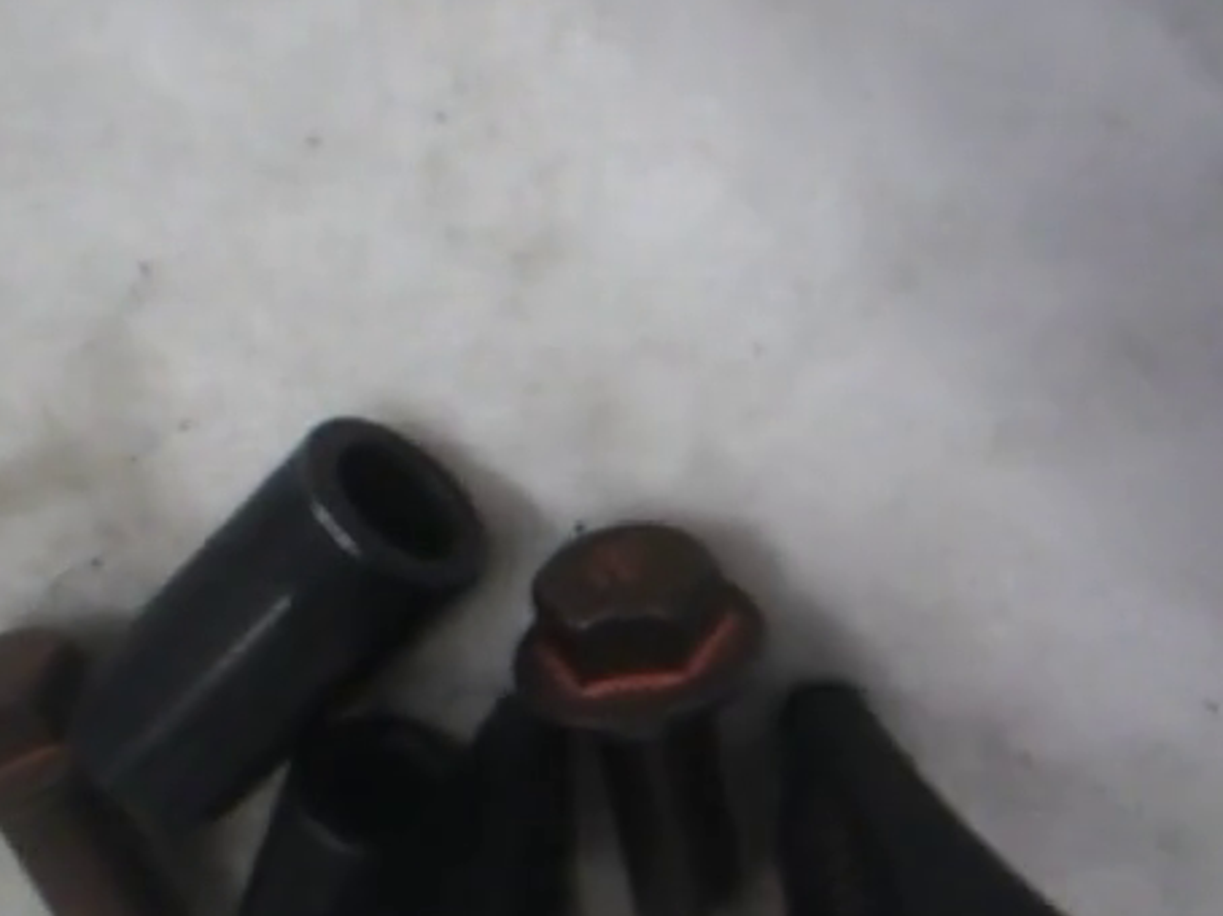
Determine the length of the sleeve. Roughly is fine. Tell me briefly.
Estimated 38 millimeters.
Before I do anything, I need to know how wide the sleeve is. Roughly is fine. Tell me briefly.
Looks like 16 millimeters.
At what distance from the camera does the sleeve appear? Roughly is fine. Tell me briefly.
Its depth is about 101 millimeters.
